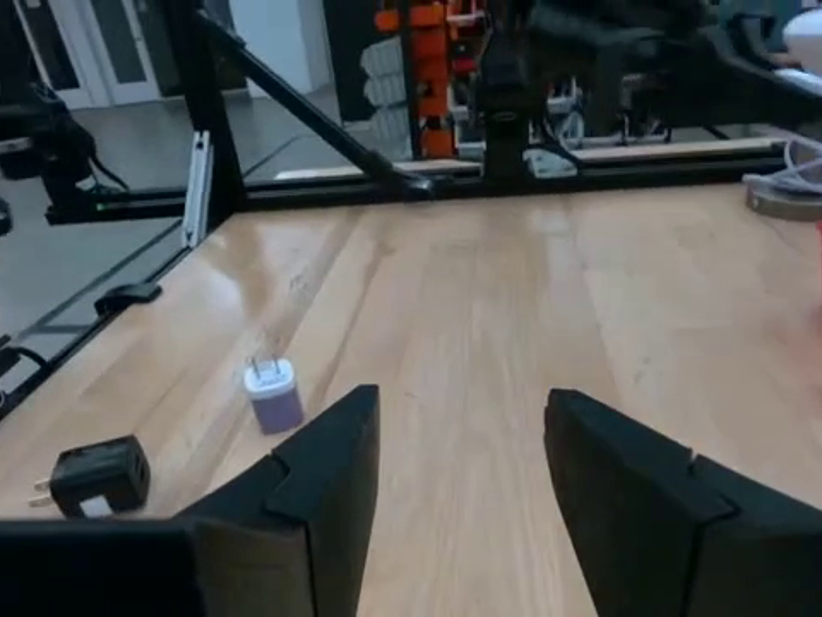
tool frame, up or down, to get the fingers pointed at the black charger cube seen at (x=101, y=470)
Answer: Down.
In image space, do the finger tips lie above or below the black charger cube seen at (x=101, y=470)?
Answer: Above.
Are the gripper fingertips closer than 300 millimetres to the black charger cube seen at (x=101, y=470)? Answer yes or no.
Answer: Yes.
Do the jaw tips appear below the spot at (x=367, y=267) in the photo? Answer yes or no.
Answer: Yes.
